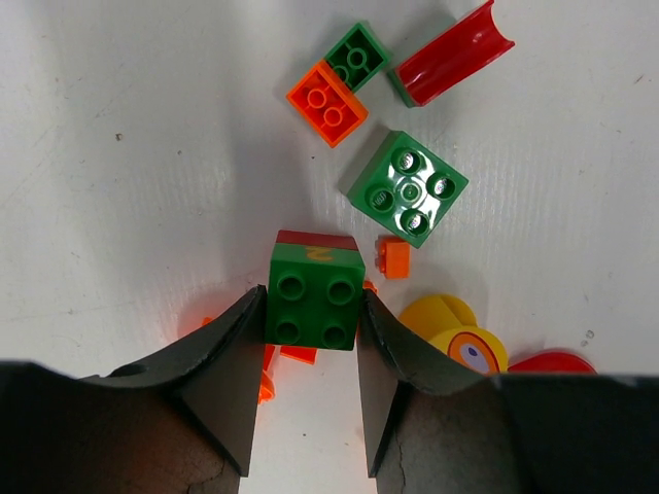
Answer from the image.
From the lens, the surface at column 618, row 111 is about 0.160 metres away.
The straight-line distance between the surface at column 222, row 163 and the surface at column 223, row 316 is 0.070 metres.
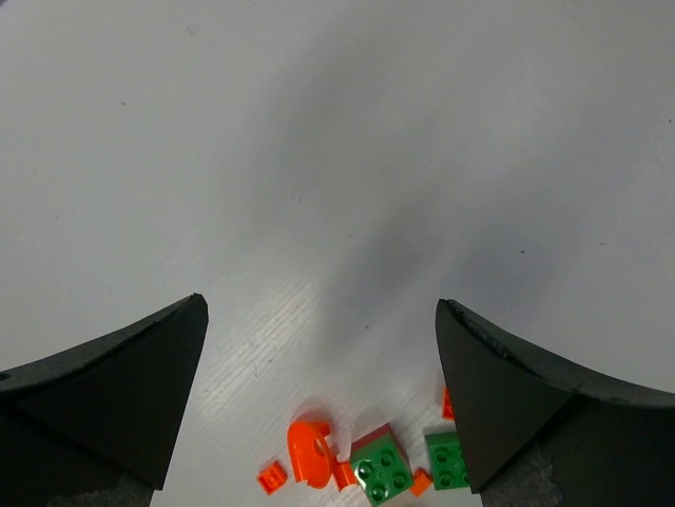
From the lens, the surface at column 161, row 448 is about 0.115 metres away.
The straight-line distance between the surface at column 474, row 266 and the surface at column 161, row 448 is 0.252 metres.
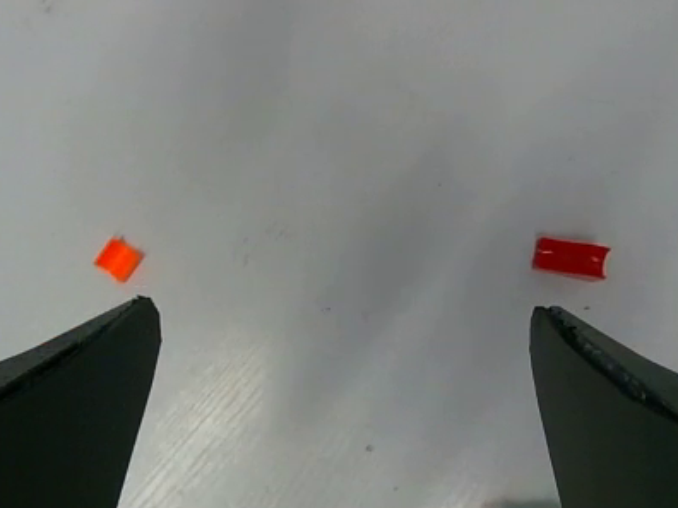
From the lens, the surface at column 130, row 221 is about 0.340 metres away.
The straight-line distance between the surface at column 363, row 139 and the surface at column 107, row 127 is 0.131 metres.
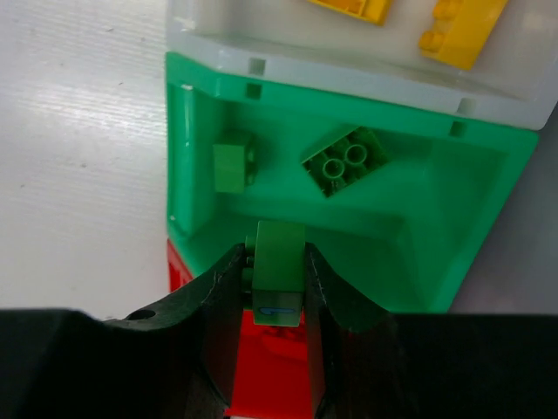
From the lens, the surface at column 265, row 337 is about 0.279 metres away.
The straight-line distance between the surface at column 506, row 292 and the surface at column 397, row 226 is 0.097 metres.
